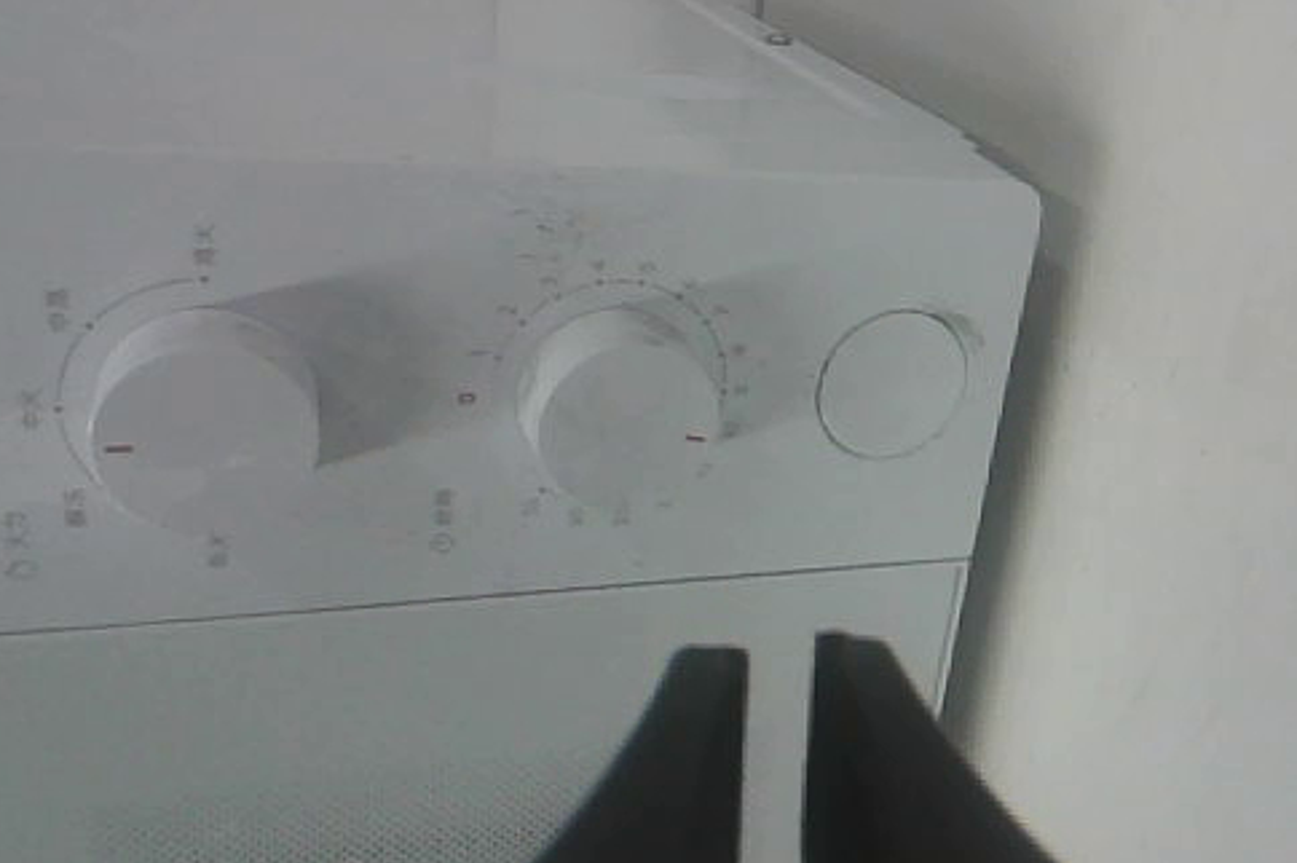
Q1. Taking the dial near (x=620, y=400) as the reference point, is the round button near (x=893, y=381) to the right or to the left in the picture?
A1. right

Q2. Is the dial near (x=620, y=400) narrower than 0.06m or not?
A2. yes

